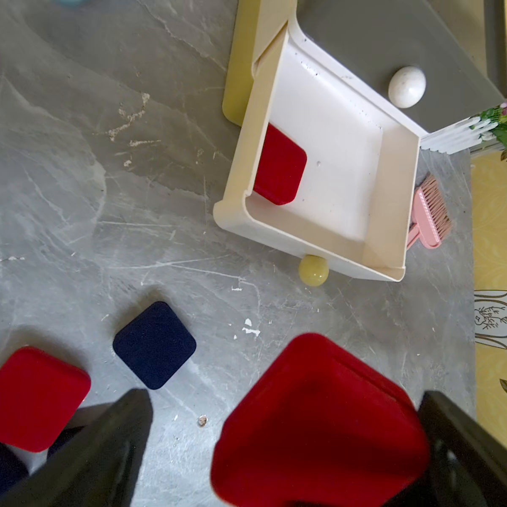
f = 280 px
**my fingertips and the round knob at <408, 83>, less than 6 inches apart?**
no

**Estimate how far from the lens the pale yellow knob at <312, 265> is.**
10.2 inches

**Looking down from my wrist, is the pale yellow knob at <312, 265> off to my left?**
no

